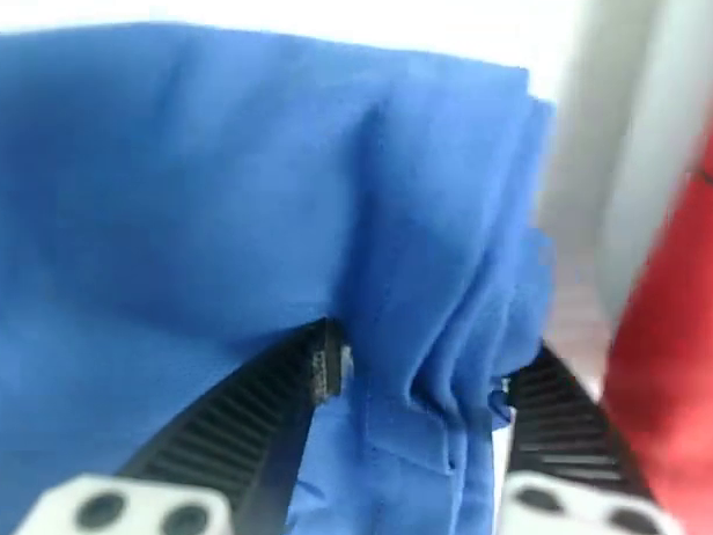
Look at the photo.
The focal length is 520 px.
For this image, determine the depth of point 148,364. Roughly 13.0cm from the viewpoint.
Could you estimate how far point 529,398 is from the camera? Depth: 10.1cm.
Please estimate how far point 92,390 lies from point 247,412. approx 5.8cm
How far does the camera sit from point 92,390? Looks like 13.2cm.
